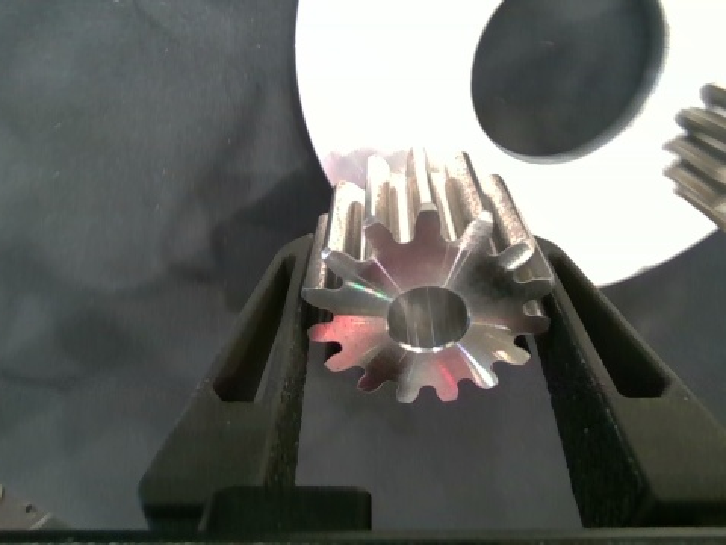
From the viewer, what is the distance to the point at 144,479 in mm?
66

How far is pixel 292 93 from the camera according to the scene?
13.2 cm

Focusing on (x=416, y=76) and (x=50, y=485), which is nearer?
(x=416, y=76)

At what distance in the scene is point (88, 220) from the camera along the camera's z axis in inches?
6.10

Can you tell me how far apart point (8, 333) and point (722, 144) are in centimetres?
23.3

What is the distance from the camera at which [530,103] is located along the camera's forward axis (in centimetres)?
13.2

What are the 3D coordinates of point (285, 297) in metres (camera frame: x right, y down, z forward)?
(-0.016, 0.005, 0.104)

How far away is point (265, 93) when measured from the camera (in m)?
0.133

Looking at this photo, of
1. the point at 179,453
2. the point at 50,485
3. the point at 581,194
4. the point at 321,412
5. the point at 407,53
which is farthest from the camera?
the point at 50,485

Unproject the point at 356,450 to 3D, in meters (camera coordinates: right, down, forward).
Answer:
(-0.003, 0.077, 0.213)

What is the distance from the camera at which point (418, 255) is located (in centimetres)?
9.1

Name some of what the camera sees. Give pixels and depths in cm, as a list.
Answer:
- white disc plate (395, 91): 12.6 cm
- larger gear (419, 321): 10.2 cm

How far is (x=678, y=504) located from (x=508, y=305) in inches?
1.71

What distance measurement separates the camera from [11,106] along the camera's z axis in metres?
0.136

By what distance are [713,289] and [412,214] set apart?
132 mm

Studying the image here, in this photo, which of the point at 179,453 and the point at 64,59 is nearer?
the point at 179,453

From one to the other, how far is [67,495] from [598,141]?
0.886 ft

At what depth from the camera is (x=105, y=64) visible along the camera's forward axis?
0.425ft
